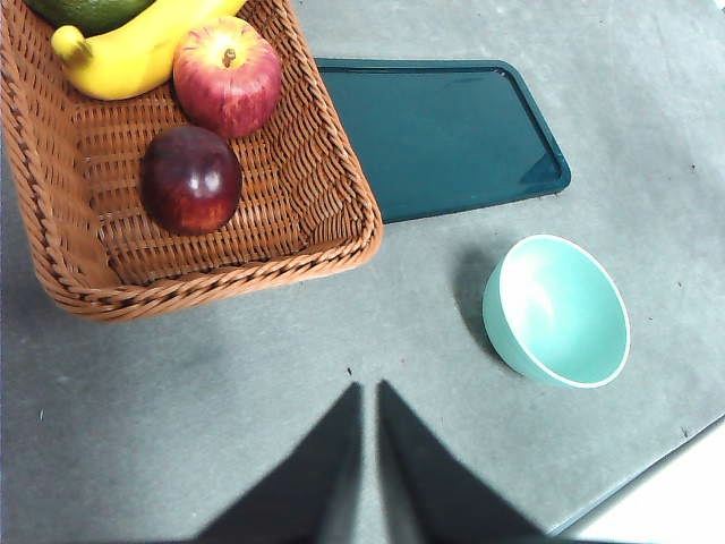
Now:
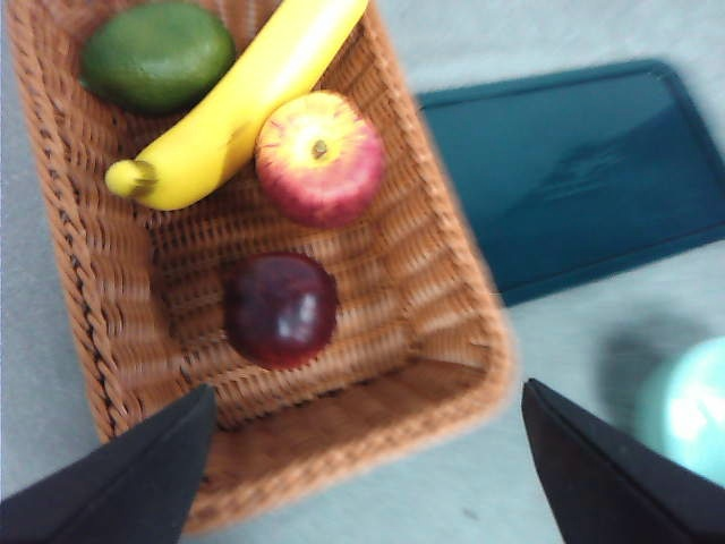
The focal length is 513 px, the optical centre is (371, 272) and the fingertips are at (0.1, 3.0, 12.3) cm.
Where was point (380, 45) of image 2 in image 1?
[281, 1]
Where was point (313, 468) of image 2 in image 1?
[219, 283]
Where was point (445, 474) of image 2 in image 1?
[332, 341]
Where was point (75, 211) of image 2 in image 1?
[17, 76]
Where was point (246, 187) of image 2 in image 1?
[164, 104]
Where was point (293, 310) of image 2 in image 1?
[204, 166]
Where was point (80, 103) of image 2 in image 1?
[21, 10]
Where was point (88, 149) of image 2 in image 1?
[27, 42]
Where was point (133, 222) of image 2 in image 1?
[61, 112]
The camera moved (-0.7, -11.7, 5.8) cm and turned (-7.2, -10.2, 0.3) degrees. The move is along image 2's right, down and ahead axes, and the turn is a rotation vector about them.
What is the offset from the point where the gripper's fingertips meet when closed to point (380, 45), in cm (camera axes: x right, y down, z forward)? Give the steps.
Same point in image 1: (281, 1)
Lens distortion: small
Corrected for the turn = (281, 1) rotated by (7.2, 10.2, -0.3) degrees = (368, -82)
Parallax in y = -82 - 45 = -127 px
Pixels from centre = -82 - 272 = -354 px
Depth = (focal length * move down - pixels from centre * move ahead) / parallax = (513 * (-11.7) - (-354) * 5.8) / (-127) = (-6002.1 - (-2053.2)) / (-127) = -3948.9 / (-127) = 31.1 cm
Right of the camera = (x - centre x) * depth / focal length = (380 - 371) * 31.1 / 513 = 0.5 cm
Down from the camera = (y - centre y) * depth / focal length = (45 - 272) * 31.1 / 513 = -13.8 cm
From the fingertips = (right, down, depth) - fingertips = (0.5, -13.8, 31.1) - (0.1, 3.0, 12.3) = (0.4, -16.8, 18.8) cm
Would the fingertips close on that exact spot? no
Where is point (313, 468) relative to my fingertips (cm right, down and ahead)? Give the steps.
Same point in image 1: (219, 283)
Lens distortion: small
Corrected for the turn = (219, 283) rotated by (7.2, 10.2, -0.3) degrees = (314, 219)
Parallax in y = 219 - 468 = -249 px
Pixels from centre = 219 - 272 = -53 px
Depth = (focal length * move down - pixels from centre * move ahead) / parallax = (513 * (-11.7) - (-53) * 5.8) / (-249) = (-6002.1 - (-307.4)) / (-249) = -5694.7 / (-249) = 22.9 cm
Right of the camera = (x - centre x) * depth / focal length = (313 - 371) * 22.9 / 513 = -2.6 cm
Down from the camera = (y - centre y) * depth / focal length = (468 - 272) * 22.9 / 513 = 8.7 cm
From the fingertips = (right, down, depth) - fingertips = (-2.6, 8.7, 22.9) - (0.1, 3.0, 12.3) = (-2.7, 5.7, 10.6) cm
Would the fingertips close on that exact spot? no
